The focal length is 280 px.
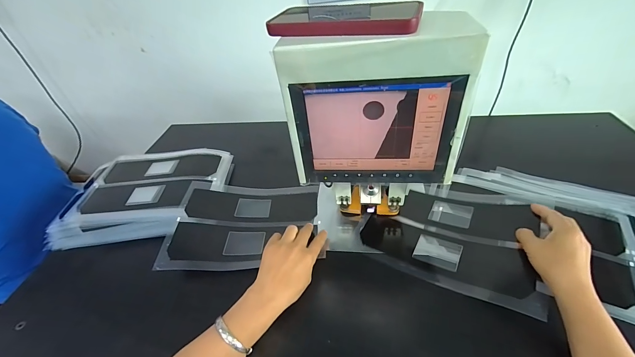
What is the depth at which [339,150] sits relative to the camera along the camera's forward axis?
385 mm

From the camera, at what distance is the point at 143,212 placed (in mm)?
557

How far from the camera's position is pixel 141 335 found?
0.48 metres

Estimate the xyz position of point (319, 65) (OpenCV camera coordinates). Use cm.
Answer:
(0.2, -12.3, 30.5)

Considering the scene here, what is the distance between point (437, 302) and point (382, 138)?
26.1 centimetres

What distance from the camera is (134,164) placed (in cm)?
65.7

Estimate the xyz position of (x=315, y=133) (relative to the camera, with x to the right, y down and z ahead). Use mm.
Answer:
(-3, -59, 371)

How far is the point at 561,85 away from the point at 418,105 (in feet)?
3.70

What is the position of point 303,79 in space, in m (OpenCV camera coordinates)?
(-0.015, -0.113, 0.321)

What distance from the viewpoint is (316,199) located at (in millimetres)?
594

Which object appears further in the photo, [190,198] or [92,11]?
[92,11]

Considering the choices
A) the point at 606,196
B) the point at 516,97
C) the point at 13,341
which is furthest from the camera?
the point at 516,97

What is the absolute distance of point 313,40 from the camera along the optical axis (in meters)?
0.32

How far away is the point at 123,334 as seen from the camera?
1.564ft

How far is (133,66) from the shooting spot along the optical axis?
132.8 cm

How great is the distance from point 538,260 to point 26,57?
175.3 cm

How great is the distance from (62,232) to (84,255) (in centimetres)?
7.8

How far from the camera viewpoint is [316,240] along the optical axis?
18.15 inches

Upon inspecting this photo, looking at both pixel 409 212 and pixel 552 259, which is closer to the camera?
pixel 552 259

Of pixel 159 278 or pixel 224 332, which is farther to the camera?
pixel 159 278

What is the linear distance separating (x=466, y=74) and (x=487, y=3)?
85.1cm

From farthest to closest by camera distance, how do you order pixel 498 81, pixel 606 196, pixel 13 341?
pixel 498 81 → pixel 606 196 → pixel 13 341

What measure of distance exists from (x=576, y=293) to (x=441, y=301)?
0.510 feet
